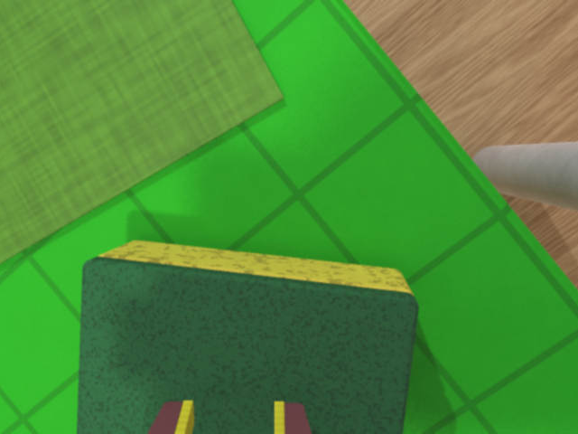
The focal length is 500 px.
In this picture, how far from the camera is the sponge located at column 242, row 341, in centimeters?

13.1

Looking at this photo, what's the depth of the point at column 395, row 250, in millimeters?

158

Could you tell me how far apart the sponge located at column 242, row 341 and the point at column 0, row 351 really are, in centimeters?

10.3

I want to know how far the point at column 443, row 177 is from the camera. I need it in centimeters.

15.4

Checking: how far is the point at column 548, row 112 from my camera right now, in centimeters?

101.4

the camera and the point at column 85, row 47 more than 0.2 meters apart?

No.

